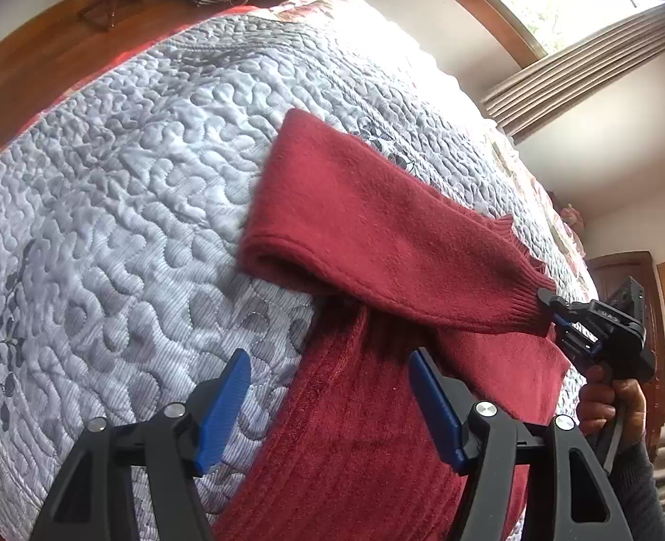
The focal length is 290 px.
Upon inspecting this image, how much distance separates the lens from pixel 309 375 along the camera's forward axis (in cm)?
17.8

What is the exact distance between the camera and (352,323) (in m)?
0.20

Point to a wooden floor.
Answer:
[46, 63]

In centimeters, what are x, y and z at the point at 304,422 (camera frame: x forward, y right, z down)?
(16.9, -1.8, 9.8)

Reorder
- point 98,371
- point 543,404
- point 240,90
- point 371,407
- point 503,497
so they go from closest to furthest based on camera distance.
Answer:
point 503,497
point 98,371
point 371,407
point 240,90
point 543,404

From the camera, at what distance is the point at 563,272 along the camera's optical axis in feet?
1.41

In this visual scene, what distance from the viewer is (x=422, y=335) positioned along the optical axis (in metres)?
0.25

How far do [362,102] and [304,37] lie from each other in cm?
13.7

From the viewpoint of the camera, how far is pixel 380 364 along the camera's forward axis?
22.1 centimetres

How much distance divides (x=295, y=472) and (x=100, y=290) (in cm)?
17.3

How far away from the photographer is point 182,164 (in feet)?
0.63

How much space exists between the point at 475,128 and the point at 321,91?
967mm

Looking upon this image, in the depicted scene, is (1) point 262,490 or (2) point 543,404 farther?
(2) point 543,404

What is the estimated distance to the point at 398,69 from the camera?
0.81 metres

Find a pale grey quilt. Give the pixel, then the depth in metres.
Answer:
[107, 218], 0.160 metres

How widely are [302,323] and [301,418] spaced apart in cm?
6.3

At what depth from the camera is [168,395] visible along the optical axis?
133 millimetres

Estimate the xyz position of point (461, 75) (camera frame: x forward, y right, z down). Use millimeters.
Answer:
(1306, 764, -1157)
